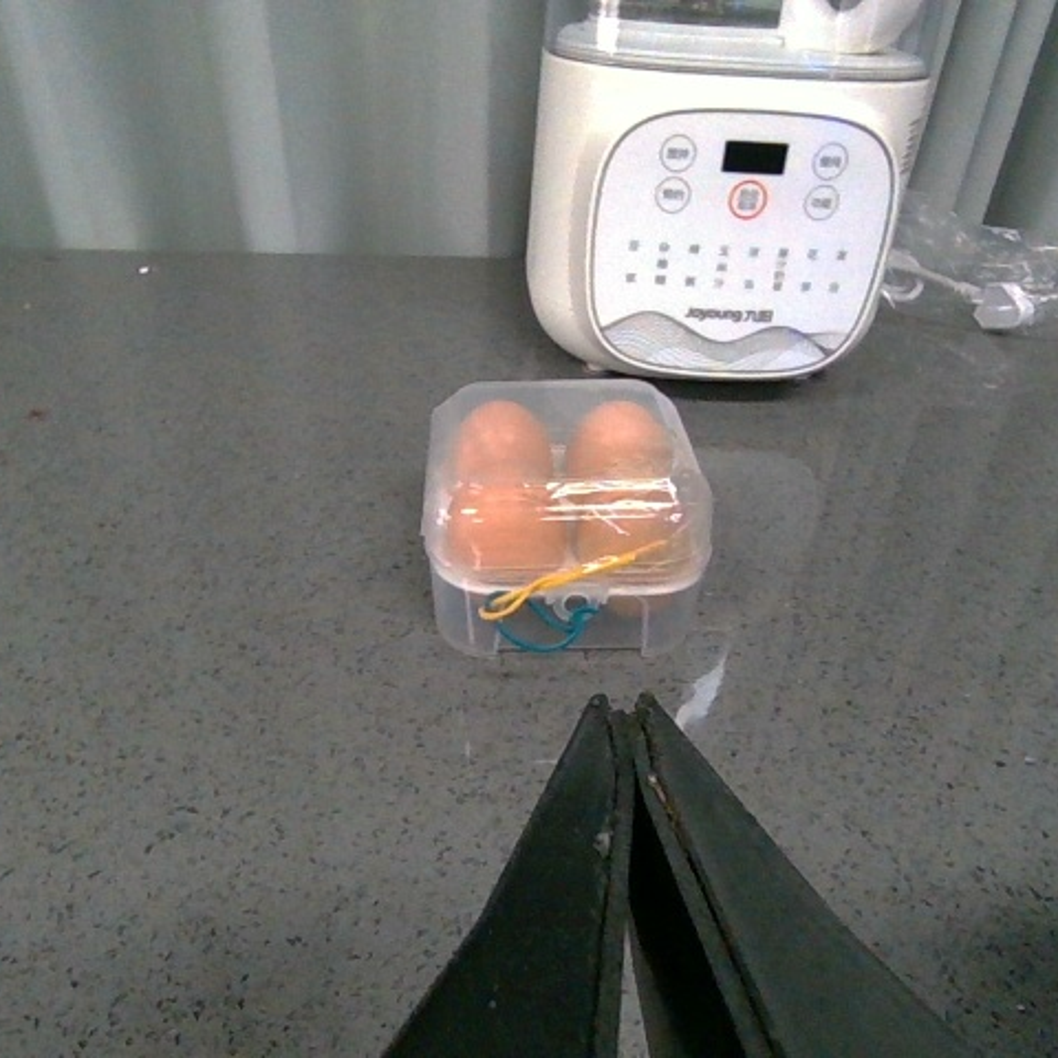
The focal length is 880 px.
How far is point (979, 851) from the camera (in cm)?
25.6
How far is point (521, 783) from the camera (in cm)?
27.0
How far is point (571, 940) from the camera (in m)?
0.063
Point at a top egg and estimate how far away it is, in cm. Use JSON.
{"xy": [503, 441], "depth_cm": 32.9}
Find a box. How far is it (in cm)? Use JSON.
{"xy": [567, 497], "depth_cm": 30.1}
